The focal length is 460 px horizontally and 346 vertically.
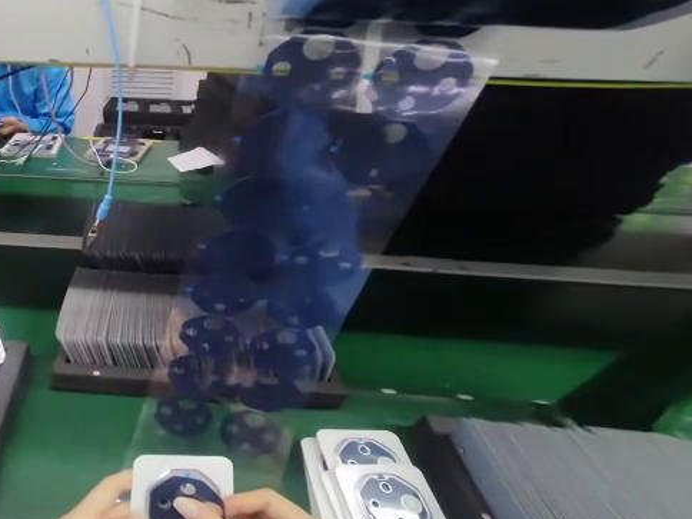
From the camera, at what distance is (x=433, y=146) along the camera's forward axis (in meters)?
0.318

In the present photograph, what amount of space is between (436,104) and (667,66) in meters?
0.119

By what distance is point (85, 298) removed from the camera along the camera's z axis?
452 mm

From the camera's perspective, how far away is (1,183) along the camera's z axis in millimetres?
884

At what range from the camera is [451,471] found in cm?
48.7

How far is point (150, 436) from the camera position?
38.0 cm

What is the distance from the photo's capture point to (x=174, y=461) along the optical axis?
0.311 metres

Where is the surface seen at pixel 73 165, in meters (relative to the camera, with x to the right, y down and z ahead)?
(-0.583, -0.296, 0.932)

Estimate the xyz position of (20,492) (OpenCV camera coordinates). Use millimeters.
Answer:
(-253, 269, 320)

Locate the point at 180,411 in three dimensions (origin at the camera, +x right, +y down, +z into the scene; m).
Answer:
(-0.130, 0.176, 0.383)

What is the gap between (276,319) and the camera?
0.373 meters

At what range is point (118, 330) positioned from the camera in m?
0.423

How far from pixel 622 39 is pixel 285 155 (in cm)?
17.4

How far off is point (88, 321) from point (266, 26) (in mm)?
364

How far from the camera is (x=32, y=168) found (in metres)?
0.894
